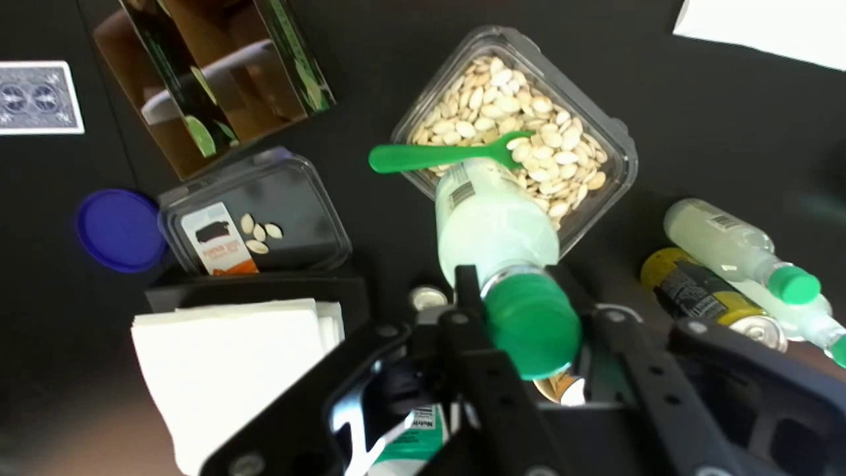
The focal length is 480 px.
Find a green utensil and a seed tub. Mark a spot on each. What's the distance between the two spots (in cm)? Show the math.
Green utensil: at (429, 157), depth ≈ 40.0 cm
Seed tub: at (578, 93), depth ≈ 39.2 cm
Offset in the image plane ≈ 13.1 cm
Depth offset = 40.0 - 39.2 = 0.8 cm
Total distance = sqrt(offset in the image plane^2 + depth offset^2) = sqrt(13.1^2 + 0.8^2) = 13.1 cm
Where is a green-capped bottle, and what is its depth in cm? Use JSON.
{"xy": [496, 225], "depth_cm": 18.7}
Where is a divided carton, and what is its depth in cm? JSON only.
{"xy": [297, 60], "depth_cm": 38.2}
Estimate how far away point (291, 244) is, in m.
0.503
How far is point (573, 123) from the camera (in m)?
0.412
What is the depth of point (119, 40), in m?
0.345
